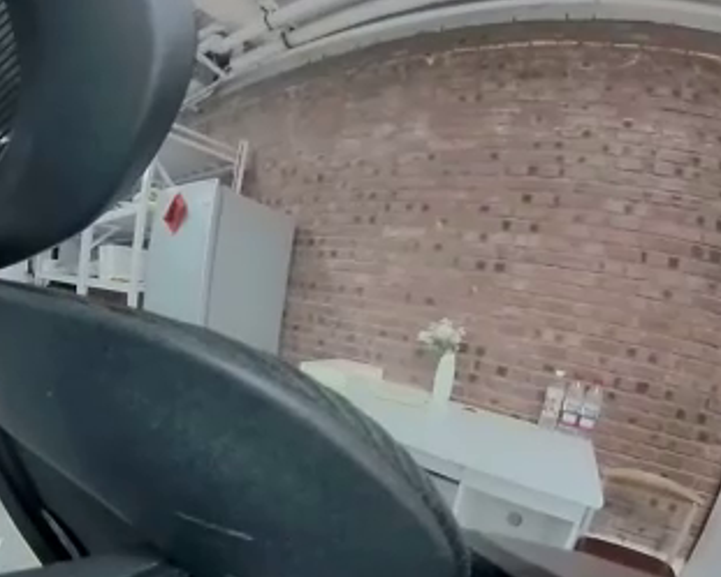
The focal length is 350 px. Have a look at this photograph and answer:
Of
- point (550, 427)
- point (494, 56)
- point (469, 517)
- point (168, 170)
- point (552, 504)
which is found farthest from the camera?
point (168, 170)

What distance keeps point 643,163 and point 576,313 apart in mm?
671

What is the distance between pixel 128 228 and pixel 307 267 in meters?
1.414

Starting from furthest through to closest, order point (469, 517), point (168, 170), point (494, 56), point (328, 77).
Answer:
point (168, 170) → point (328, 77) → point (494, 56) → point (469, 517)

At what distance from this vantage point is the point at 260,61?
81.65 inches

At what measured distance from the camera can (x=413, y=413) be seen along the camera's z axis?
3.826 ft

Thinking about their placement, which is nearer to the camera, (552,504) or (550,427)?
(552,504)

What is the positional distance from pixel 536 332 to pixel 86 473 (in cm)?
148.5

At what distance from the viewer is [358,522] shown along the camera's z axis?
0.054 m

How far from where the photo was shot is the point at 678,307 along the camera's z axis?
3.482 feet

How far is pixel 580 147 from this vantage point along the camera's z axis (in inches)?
51.99

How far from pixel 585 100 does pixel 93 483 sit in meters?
1.834

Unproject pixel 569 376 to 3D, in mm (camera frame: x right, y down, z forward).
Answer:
(806, 308, 1203)

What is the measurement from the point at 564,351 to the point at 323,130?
1699 millimetres

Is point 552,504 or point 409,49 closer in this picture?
point 552,504

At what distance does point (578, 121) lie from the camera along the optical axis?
1334 millimetres

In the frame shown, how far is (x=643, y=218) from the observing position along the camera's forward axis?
3.835 feet

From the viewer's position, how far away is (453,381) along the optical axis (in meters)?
1.463

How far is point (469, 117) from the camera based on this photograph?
1.582 meters

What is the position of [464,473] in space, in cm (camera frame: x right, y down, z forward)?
(28.0, 47.6, 80.9)

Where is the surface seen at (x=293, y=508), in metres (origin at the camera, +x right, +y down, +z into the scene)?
(-0.012, 0.039, 0.054)

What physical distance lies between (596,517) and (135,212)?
266.4cm
